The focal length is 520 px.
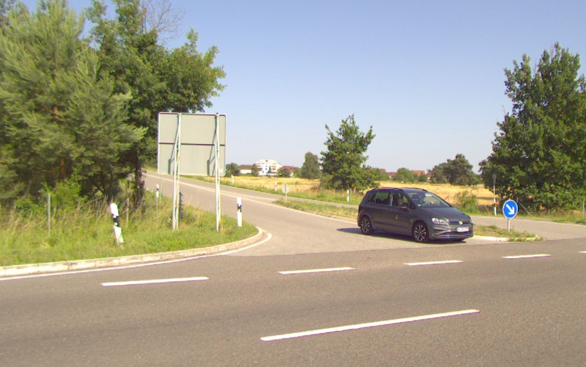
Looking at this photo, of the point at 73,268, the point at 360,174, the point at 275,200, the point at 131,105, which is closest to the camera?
the point at 73,268

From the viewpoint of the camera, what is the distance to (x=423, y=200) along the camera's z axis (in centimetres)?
1717

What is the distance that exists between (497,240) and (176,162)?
9.77m

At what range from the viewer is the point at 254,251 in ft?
40.2

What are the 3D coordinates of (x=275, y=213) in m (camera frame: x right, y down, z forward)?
(-0.87, 1.39, 25.28)

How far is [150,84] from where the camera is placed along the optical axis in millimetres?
17775

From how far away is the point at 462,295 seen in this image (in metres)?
7.36

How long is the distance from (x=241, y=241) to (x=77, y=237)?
4.14 metres

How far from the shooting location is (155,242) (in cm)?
1195

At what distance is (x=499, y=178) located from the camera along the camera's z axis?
1503 inches

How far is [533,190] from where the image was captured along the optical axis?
113ft

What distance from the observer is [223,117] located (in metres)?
15.5

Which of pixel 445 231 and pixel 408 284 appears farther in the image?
pixel 445 231

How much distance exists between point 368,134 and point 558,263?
3616 centimetres

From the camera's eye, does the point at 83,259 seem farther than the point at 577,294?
Yes

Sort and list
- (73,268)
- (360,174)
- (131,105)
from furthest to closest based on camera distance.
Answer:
(360,174) > (131,105) > (73,268)

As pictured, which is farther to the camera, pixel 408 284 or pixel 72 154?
pixel 72 154

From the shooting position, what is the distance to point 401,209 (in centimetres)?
1580

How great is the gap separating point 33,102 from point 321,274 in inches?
443

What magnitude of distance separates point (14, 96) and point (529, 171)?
103 feet

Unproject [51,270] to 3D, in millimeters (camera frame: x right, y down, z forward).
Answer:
(-4077, 1420, 8976)

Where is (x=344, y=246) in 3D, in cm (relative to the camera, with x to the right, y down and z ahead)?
(132, 154, 1309)

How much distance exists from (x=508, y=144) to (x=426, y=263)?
3168 centimetres
